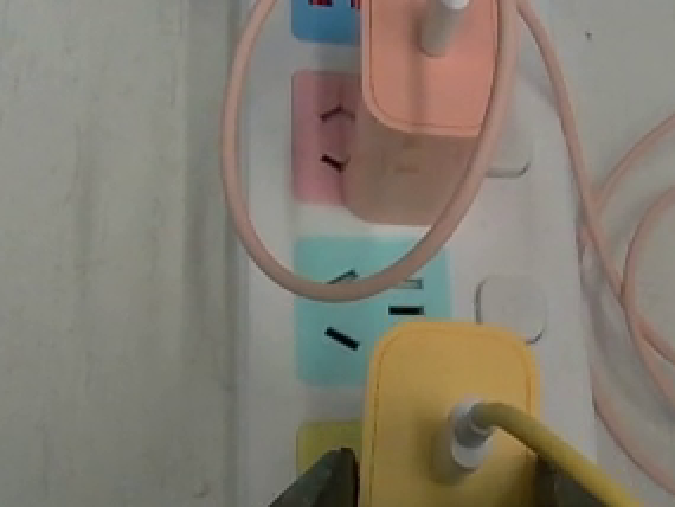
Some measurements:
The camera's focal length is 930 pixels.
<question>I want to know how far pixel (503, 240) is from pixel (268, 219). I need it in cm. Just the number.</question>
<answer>5.5</answer>
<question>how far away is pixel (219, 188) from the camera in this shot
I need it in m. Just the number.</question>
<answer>0.244</answer>
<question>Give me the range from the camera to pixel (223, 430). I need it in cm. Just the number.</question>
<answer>22.0</answer>
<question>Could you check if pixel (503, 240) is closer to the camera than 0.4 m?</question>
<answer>yes</answer>
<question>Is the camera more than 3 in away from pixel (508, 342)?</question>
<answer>yes</answer>
